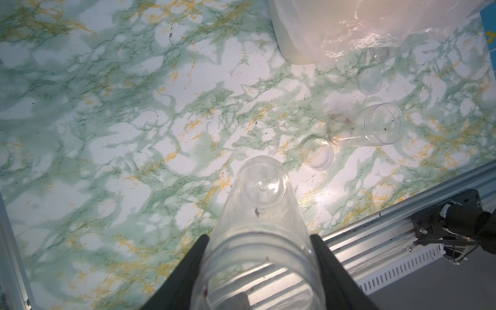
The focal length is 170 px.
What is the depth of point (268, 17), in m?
0.36
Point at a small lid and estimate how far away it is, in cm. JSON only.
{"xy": [317, 150], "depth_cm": 38.2}
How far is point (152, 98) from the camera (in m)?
0.32
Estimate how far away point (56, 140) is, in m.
0.29
